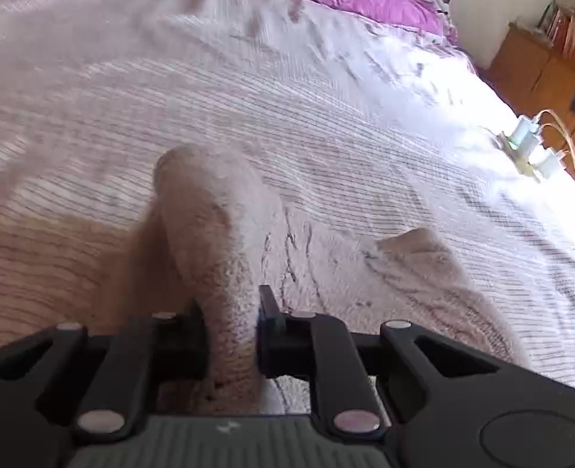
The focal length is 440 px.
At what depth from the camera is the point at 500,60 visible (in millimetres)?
2194

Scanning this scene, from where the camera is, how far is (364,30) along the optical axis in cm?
121.7

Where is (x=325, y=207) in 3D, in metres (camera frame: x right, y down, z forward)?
(0.031, -0.021, 0.357)

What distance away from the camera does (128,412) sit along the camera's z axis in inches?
2.46

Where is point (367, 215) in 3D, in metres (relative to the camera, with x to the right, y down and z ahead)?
(0.069, -0.015, 0.374)

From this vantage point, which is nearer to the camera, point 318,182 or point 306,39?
point 318,182

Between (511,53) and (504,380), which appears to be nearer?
(504,380)

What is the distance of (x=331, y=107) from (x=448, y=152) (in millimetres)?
191

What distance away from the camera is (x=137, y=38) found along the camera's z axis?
0.479m

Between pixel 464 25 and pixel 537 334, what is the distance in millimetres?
2257

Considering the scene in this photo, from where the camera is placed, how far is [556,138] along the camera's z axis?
70.40 inches

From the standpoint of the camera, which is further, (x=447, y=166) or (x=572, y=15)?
(x=572, y=15)

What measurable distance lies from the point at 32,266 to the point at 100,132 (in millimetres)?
143

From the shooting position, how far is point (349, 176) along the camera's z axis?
40.7 centimetres

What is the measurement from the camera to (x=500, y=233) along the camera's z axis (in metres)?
0.476

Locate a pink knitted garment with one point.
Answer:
(217, 221)

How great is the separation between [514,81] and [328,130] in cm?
215.5

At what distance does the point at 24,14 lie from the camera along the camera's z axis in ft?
1.384
